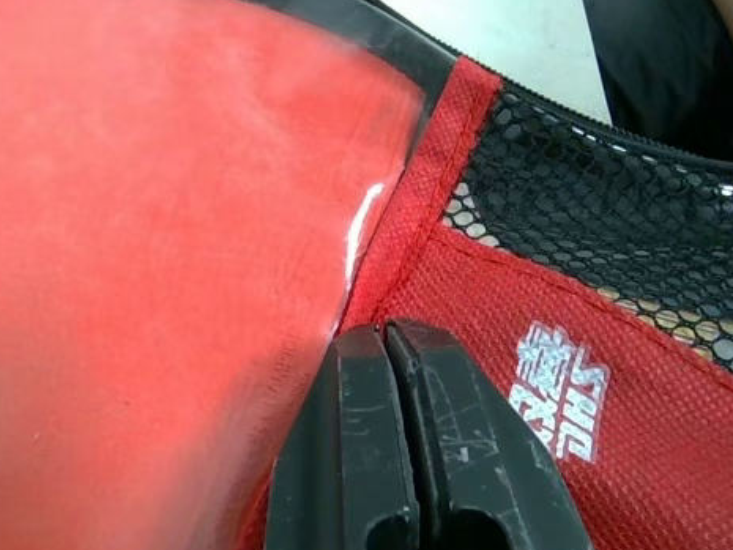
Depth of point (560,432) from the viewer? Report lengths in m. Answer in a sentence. From the viewpoint of this photo, point (560,432) is 0.102 meters away.
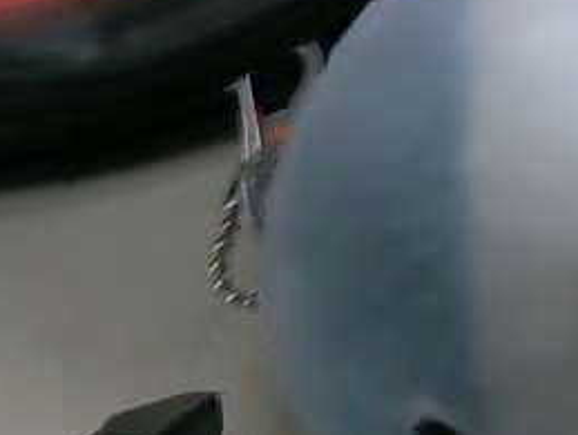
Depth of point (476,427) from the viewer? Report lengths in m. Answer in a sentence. From the viewpoint of this photo, point (476,427) is 0.083 meters away.
